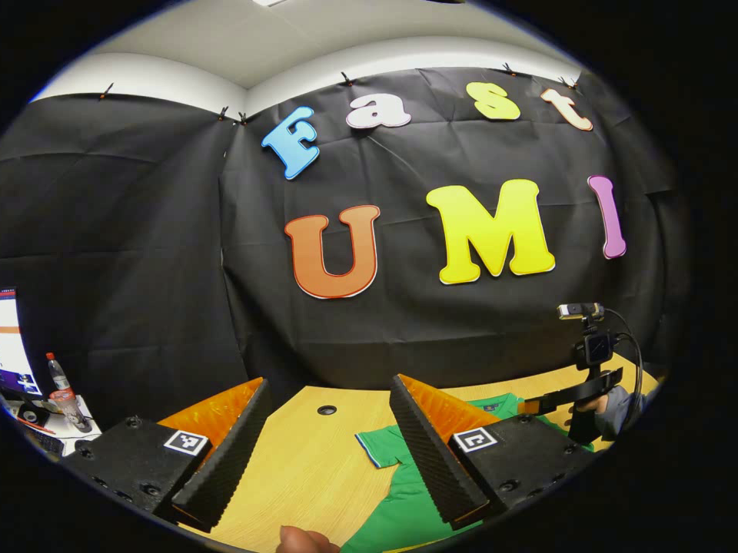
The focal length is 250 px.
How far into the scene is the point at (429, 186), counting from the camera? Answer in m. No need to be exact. 0.66 metres
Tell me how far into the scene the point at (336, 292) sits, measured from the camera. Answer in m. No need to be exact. 0.69 metres
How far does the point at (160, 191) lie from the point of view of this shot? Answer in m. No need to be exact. 0.55 metres
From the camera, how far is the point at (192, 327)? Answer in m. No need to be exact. 0.59 metres
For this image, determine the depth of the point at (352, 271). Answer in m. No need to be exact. 0.69 metres
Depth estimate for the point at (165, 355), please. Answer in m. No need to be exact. 0.49 metres
